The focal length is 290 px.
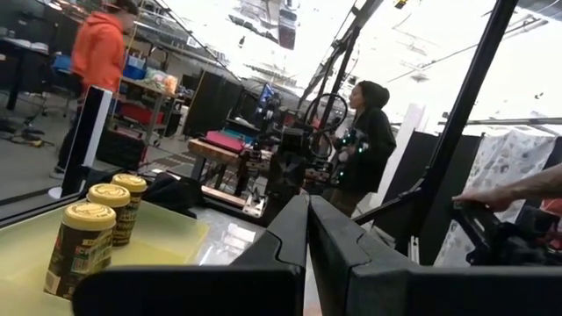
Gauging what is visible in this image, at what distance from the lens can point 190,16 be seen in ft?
16.098

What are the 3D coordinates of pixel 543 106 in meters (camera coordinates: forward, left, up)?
(3.812, -3.538, 0.728)

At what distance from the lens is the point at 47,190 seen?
2.332 meters

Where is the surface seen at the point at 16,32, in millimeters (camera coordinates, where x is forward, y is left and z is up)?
(3366, 3176, 1520)

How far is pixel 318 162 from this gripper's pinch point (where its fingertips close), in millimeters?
520

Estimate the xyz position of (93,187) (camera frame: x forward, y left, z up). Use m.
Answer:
(0.376, 0.252, -0.036)

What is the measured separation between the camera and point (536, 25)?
307.8 centimetres

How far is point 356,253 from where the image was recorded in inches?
2.47

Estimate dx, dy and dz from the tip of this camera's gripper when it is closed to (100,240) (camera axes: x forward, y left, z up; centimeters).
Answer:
(20.2, 21.1, -6.9)

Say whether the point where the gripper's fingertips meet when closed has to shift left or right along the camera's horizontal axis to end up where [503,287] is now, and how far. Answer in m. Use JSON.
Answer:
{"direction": "right", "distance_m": 0.017}

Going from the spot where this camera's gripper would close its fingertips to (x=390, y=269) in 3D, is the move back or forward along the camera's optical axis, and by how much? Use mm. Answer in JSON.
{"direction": "back", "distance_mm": 56}

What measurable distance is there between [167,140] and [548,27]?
17.857 ft

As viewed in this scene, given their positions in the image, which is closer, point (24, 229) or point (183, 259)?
point (24, 229)

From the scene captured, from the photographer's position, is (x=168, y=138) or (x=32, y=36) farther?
(x=168, y=138)

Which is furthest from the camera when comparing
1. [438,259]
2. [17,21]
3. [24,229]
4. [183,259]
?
[17,21]

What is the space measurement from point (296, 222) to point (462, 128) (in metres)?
0.808

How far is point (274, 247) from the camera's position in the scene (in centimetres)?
6.5

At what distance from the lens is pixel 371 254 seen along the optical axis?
0.062 metres

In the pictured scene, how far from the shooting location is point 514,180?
2.595 metres

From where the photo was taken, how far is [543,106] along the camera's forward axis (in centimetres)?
382.0

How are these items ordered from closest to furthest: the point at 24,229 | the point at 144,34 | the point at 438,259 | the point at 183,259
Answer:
the point at 24,229, the point at 183,259, the point at 438,259, the point at 144,34

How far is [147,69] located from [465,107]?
4826 millimetres

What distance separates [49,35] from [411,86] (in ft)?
17.722

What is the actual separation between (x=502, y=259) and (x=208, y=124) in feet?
15.446

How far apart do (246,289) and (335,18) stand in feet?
15.630

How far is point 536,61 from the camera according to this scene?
3406 mm

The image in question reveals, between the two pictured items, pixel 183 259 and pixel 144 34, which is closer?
pixel 183 259
